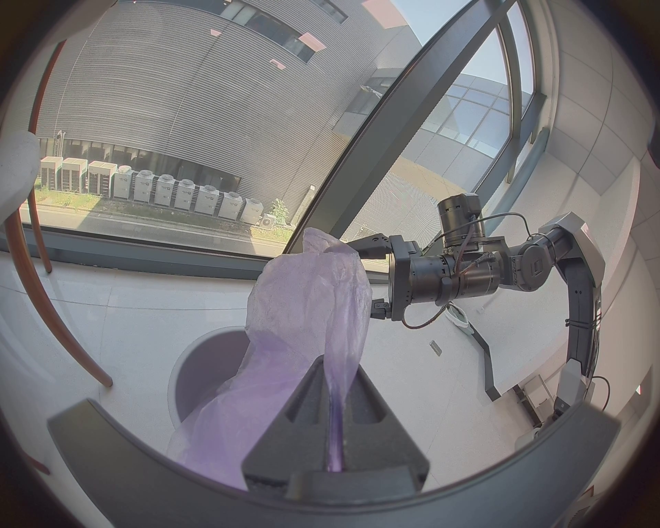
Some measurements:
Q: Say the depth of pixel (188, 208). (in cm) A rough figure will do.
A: It's roughly 47 centimetres from the lens.
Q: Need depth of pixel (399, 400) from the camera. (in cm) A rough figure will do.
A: I'd say 59 centimetres.
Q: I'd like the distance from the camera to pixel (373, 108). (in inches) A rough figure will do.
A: I'd estimate 20 inches.
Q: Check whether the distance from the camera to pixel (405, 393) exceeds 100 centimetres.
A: no
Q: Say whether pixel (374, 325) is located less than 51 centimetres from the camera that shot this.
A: no
